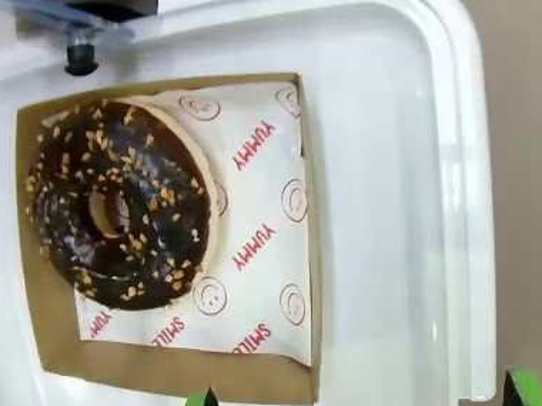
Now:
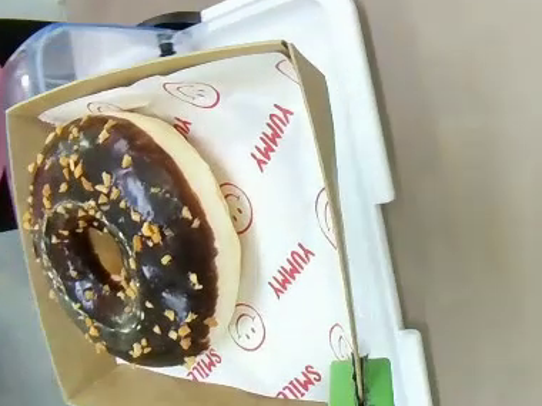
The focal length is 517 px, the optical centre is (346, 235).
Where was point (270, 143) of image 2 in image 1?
moved
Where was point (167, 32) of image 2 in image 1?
[93, 22]
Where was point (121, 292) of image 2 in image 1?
moved
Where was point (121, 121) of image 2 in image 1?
moved
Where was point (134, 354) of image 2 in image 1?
moved
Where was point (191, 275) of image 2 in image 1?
moved
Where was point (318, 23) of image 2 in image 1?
[387, 58]
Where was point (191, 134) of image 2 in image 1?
moved
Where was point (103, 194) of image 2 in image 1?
moved
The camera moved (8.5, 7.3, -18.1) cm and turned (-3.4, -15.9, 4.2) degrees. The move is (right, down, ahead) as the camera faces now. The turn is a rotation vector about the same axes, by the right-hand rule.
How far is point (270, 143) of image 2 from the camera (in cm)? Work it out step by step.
Same point in image 1: it moved, so can't triangulate
Depth by eye ≈ 15.7 cm
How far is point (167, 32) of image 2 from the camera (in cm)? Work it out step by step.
Same point in image 1: (93, 22)
Lens distortion: too large to triangulate
Depth by eye ≈ 35.7 cm
